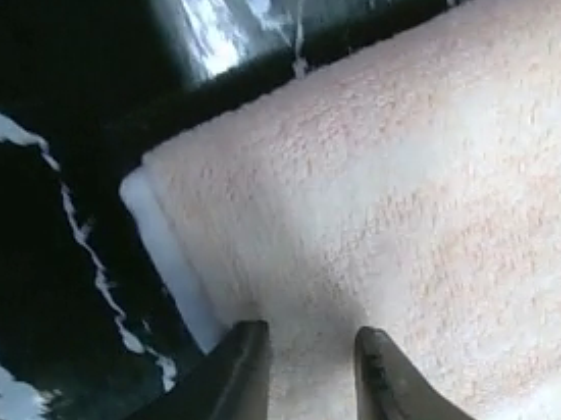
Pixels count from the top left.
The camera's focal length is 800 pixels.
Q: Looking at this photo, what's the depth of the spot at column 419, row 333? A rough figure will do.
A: About 0.16 meters
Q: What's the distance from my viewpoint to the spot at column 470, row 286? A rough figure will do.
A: About 0.16 meters
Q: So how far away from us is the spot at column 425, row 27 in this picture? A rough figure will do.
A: About 0.14 meters
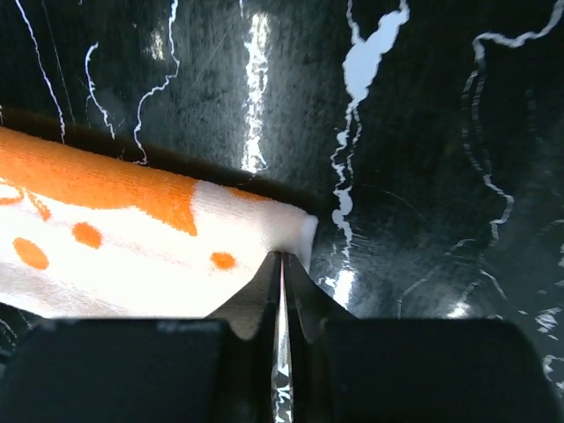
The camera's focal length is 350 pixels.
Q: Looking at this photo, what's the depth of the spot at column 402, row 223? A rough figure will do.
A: About 0.13 meters
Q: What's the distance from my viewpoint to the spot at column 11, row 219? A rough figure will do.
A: About 0.19 meters
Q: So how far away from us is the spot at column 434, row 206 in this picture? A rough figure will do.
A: About 0.13 meters
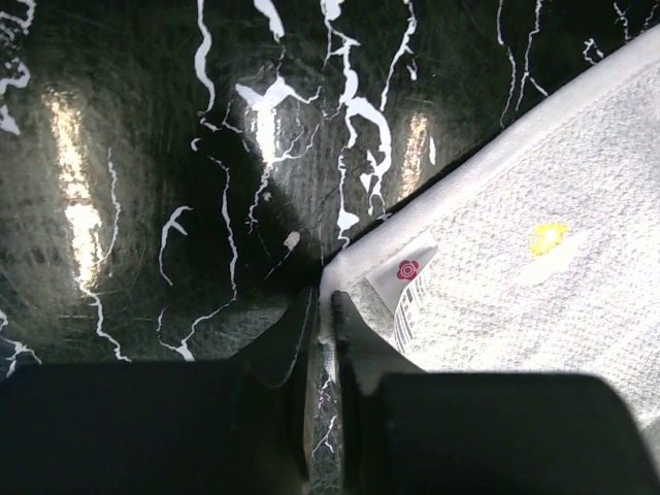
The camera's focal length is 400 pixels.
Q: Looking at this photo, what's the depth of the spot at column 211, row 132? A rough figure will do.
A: About 0.12 meters
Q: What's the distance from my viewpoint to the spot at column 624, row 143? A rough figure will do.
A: About 0.17 meters
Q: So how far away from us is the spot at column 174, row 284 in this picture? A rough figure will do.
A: About 0.13 meters
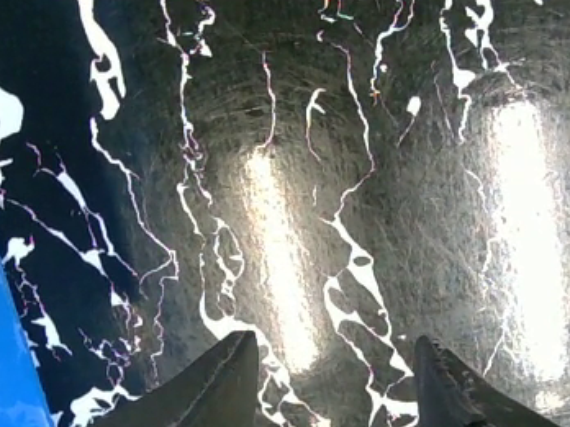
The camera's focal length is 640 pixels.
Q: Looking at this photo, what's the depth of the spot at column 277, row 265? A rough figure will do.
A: About 0.27 meters
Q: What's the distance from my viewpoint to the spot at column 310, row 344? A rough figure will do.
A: About 0.27 meters
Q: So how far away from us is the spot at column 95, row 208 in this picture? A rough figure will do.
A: About 0.28 meters
